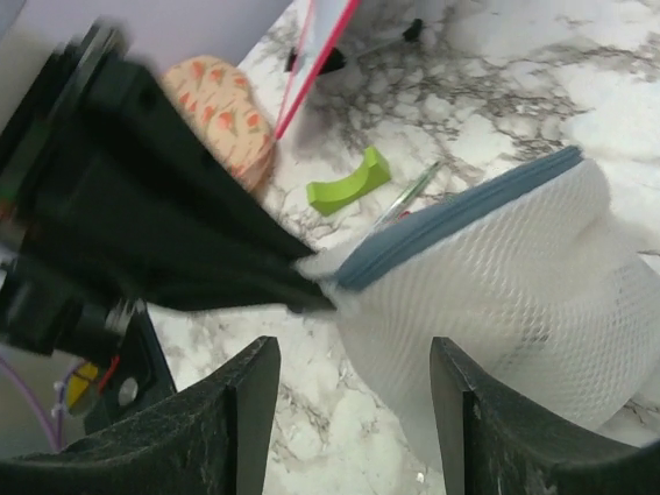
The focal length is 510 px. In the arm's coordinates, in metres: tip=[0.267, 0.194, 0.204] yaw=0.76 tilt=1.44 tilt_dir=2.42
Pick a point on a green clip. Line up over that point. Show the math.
Green clip: at (328, 195)
Where the gripper would land: (536, 457)
Offset right in the picture ≈ -0.144 m
Offset up in the picture ≈ 0.245 m
Picture right, in the arm's axes = (cos(yaw), sin(yaw)) = (cos(0.76), sin(0.76)) = (0.725, 0.689)
Picture up, in the arm's axes = (-sin(yaw), cos(yaw)) = (-0.689, 0.725)
Move = offset right · picture right + offset up · picture up = -0.144 · (0.725, 0.689) + 0.245 · (-0.689, 0.725) = (-0.273, 0.078) m
Target = tip + move = (0.267, 0.194) + (-0.273, 0.078) = (-0.006, 0.272) m
Distance to move = √((-0.273)² + 0.078²) = 0.284 m
Already lined up (within 0.02 m)? 0.284 ≥ 0.02, so no
